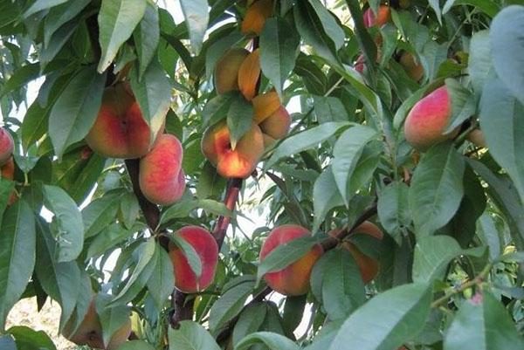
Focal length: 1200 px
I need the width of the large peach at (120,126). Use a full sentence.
The real-world width of the large peach at (120,126) is close to 3.1 inches.

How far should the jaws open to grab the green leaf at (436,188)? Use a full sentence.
The span of the green leaf at (436,188) from edge to edge is 1.8 inches.

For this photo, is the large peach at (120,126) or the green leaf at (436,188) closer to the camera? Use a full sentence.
Of the large peach at (120,126) and the green leaf at (436,188), the shallower in depth is the green leaf.

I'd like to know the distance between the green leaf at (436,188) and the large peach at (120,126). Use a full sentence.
The distance of the green leaf at (436,188) from the large peach at (120,126) is about 14.6 inches.

